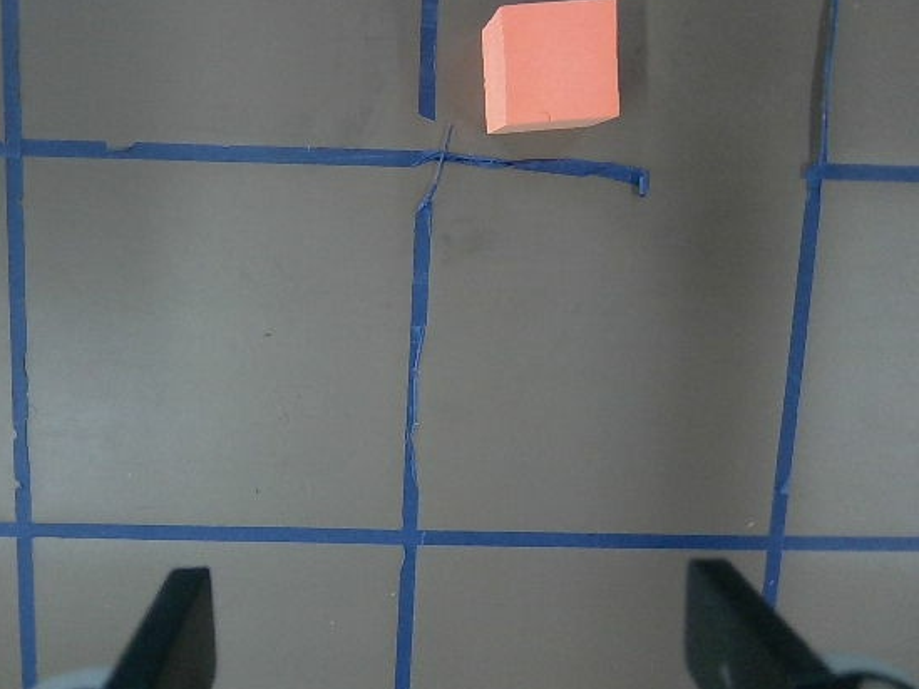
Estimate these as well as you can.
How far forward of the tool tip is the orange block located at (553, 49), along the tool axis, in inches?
10.1 inches
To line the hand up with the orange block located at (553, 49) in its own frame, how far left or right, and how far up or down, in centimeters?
Right 7.1 centimeters / up 16.2 centimeters
